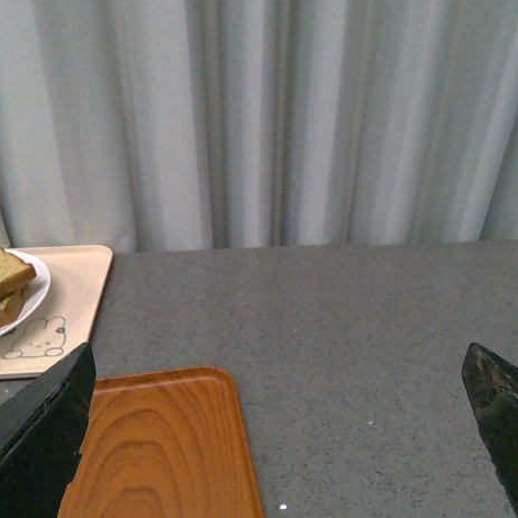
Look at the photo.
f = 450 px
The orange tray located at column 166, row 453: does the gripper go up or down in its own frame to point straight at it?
down

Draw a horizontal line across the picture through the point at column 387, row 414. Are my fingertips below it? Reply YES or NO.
NO

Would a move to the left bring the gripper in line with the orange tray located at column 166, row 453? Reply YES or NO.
YES

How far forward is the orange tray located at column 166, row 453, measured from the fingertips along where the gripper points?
17.7 cm

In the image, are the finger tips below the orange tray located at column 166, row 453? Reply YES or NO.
NO

